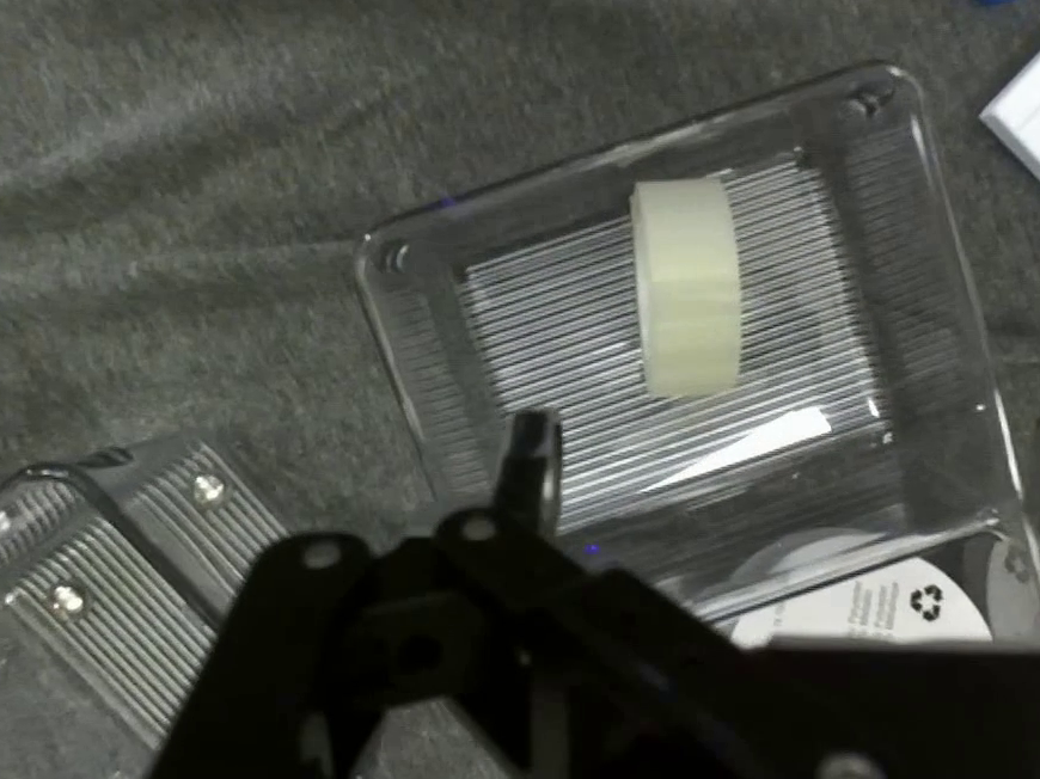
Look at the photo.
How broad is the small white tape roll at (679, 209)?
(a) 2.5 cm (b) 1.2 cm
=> a
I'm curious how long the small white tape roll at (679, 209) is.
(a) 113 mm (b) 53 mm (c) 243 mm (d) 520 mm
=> b
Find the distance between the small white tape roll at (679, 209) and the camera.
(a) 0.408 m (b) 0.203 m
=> b
